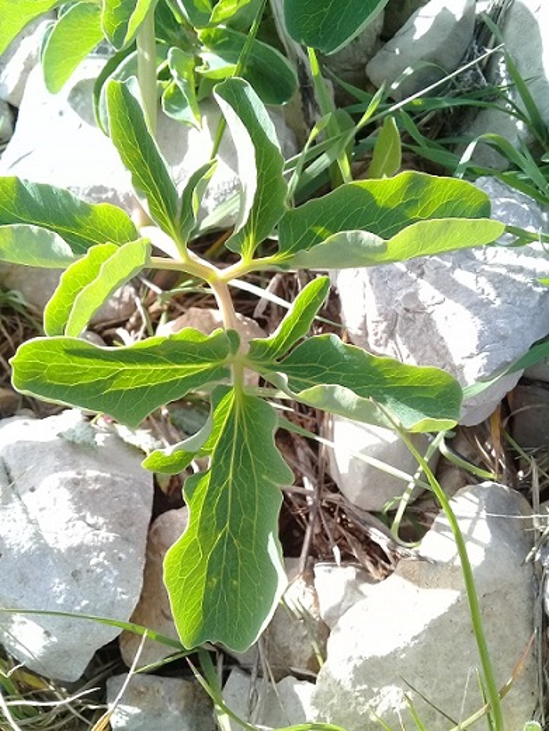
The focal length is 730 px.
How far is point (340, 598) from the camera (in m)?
0.315
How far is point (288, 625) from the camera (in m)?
0.318
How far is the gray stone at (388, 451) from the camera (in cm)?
31.9
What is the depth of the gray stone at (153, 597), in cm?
32.4
